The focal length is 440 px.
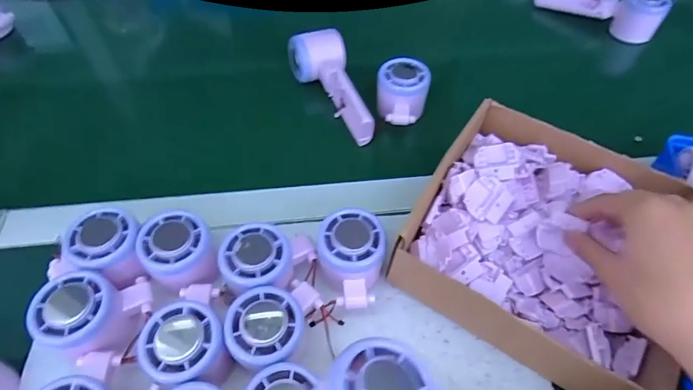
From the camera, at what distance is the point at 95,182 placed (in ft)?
2.13

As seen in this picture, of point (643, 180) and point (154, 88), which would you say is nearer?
point (643, 180)

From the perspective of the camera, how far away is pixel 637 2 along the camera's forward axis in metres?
0.58

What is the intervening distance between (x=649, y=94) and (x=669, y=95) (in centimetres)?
3.3

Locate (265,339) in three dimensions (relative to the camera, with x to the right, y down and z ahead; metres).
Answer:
(-0.056, 0.100, 0.306)

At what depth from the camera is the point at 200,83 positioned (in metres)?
0.84

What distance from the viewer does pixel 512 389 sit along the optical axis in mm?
342

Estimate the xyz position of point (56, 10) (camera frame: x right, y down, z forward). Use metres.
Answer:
(-0.453, -0.287, 0.689)

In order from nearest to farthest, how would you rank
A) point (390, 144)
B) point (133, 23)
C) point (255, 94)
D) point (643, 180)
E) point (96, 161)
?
point (643, 180) < point (390, 144) < point (96, 161) < point (133, 23) < point (255, 94)

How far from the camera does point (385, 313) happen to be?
37.4 centimetres

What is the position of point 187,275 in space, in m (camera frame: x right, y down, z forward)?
(-0.125, 0.063, 0.347)

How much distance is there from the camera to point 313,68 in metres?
0.52

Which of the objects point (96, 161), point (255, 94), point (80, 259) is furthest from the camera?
point (255, 94)

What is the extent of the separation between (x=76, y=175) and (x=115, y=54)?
25.7 centimetres

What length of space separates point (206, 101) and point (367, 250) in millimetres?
613

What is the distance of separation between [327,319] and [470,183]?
0.552 ft

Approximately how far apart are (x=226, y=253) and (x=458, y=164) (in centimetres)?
21.6

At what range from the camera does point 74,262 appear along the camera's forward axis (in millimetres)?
342

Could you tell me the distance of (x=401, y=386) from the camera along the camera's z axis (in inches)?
8.45

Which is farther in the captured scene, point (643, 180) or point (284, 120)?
point (284, 120)

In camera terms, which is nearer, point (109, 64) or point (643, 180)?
point (643, 180)

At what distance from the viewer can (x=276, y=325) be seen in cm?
30.9

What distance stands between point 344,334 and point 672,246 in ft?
0.77
